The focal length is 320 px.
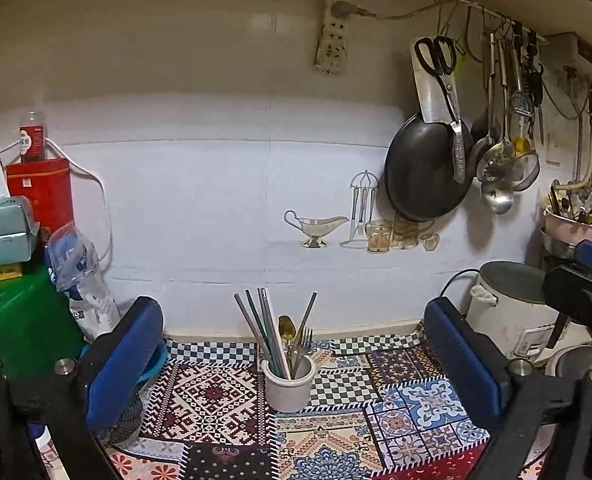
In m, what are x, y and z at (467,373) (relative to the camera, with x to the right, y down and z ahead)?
(0.053, 0.043, 0.081)

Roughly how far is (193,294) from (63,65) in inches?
22.50

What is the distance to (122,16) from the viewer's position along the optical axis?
0.43 metres

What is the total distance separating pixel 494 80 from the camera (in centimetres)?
50.3

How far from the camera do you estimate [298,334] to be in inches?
22.44

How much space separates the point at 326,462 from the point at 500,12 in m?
0.98

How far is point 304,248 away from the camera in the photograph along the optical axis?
0.65m

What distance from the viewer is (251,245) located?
632mm

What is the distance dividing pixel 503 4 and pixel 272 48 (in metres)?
0.53

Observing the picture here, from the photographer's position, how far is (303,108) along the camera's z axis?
1.827 feet

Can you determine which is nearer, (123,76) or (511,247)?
(123,76)

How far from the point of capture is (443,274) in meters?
0.74

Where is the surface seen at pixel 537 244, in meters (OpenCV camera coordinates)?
(0.761, 0.034, 0.782)

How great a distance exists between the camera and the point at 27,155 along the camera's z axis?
429 mm

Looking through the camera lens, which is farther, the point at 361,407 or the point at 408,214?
the point at 408,214

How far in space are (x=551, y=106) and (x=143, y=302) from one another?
1.04m

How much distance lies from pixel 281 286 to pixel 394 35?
0.59m

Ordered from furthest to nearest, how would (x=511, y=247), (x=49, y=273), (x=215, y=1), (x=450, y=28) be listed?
(x=511, y=247) → (x=450, y=28) → (x=215, y=1) → (x=49, y=273)

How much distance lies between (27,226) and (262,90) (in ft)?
1.59

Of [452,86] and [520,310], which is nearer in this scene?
[452,86]

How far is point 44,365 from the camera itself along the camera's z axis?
0.37 metres

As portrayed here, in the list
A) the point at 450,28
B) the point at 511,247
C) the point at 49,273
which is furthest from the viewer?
the point at 511,247

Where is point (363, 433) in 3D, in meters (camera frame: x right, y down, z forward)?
(0.118, 0.347, 0.477)
